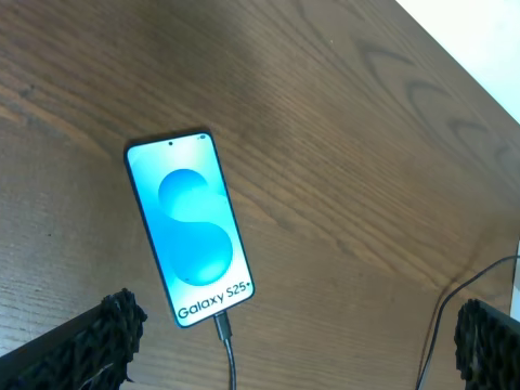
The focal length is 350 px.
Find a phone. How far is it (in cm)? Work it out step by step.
Position in the image: (173, 167)
Opposite edges: (165, 137), (215, 313)
Span in the image = sqrt((215 - 165)^2 + (313 - 137)^2) = 183 px
True span: about 15.8 cm
Depth = focal length * true span / span in the image = 350 * 15.8 / 183 = 30.2 cm
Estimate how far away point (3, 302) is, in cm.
23.6
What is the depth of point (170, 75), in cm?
30.7
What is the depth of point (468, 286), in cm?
54.0
